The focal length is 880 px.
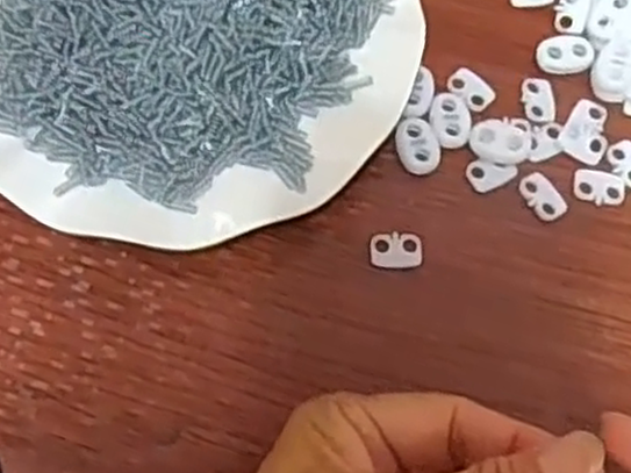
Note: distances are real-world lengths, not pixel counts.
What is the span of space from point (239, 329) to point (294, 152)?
0.067 meters

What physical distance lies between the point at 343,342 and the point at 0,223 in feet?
0.436

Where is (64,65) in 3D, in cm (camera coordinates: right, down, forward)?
(-9.5, -6.4, 32.2)

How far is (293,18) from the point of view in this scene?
13.12 inches

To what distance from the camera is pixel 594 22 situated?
35.4cm

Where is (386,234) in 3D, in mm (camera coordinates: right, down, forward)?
(26, -1, 325)

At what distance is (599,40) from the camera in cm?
35.1

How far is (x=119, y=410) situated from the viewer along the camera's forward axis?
305 millimetres

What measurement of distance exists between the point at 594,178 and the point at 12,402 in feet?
0.748

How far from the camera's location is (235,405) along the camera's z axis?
307mm

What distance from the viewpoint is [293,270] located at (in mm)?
323

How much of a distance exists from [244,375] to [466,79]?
145mm

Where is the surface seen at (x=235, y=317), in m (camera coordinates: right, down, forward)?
(-0.029, 0.029, 0.316)

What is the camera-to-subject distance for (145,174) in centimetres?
31.0

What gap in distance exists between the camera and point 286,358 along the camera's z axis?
1.025 ft

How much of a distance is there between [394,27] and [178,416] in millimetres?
164

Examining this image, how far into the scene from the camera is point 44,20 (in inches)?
12.89

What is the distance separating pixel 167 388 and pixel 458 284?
0.361 ft
